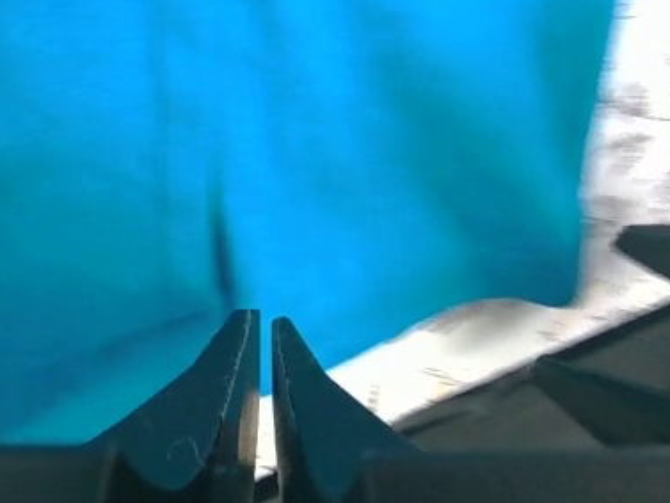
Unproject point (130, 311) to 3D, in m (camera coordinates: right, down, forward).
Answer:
(-0.046, 0.013, 0.152)

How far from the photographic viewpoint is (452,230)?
19.5 centimetres

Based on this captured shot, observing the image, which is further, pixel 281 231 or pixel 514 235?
pixel 514 235

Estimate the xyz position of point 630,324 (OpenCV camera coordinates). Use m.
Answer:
(0.116, 0.029, 0.287)

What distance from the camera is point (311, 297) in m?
0.178

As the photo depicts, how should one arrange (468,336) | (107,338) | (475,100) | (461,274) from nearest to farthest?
(107,338) < (475,100) < (461,274) < (468,336)

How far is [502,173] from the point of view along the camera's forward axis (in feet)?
0.632

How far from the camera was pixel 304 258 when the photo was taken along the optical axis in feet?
0.560

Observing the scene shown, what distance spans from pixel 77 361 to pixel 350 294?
72 mm

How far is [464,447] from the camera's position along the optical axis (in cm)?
26.6

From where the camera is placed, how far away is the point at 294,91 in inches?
5.85

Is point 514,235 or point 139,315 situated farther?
point 514,235

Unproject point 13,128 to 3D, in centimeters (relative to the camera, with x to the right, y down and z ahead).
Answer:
(-5.9, -2.2, 12.2)

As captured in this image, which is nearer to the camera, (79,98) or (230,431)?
(230,431)

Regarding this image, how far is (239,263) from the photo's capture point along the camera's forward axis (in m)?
0.160

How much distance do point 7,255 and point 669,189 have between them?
0.218 meters

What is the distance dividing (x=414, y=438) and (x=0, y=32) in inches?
7.34

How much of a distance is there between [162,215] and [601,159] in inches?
5.70

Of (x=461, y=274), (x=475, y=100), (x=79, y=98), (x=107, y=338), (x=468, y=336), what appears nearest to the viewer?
(x=79, y=98)

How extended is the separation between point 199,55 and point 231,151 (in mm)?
22

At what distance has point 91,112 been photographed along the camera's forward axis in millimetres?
128

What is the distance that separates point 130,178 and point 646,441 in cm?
13.9

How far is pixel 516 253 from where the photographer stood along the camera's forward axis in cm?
21.1
